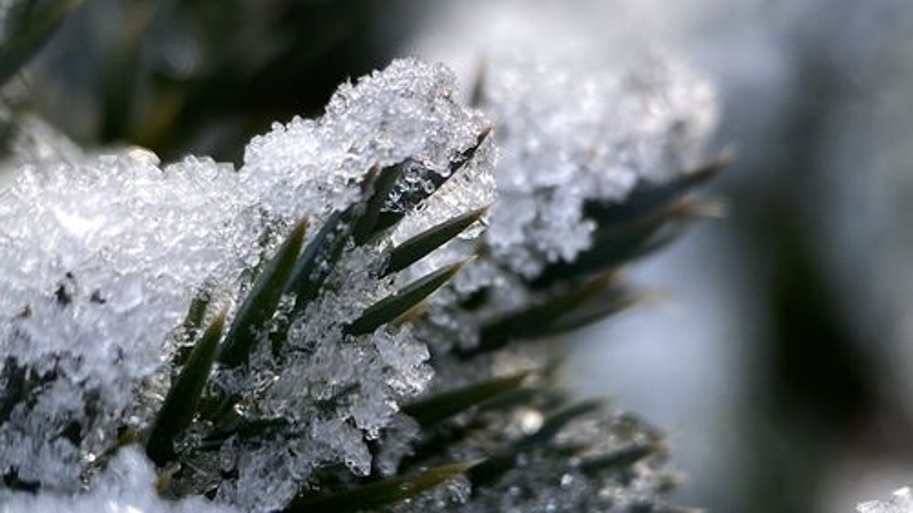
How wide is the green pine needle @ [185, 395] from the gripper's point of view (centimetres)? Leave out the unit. 0.2
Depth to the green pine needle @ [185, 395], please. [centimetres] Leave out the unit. 15.7
